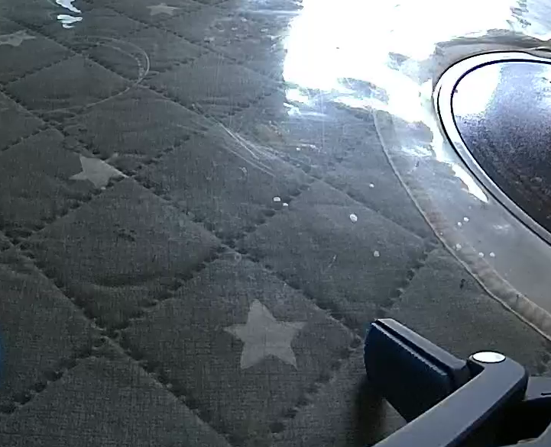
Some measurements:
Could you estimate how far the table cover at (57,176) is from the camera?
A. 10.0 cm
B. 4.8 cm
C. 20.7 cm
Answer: C
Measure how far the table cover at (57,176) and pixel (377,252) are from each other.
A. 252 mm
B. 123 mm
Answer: B
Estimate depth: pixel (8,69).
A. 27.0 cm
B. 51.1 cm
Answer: A
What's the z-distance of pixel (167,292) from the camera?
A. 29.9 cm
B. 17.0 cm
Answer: B
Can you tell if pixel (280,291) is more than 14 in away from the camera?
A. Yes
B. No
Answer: B
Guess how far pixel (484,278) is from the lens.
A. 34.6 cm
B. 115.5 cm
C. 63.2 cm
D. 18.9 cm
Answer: D
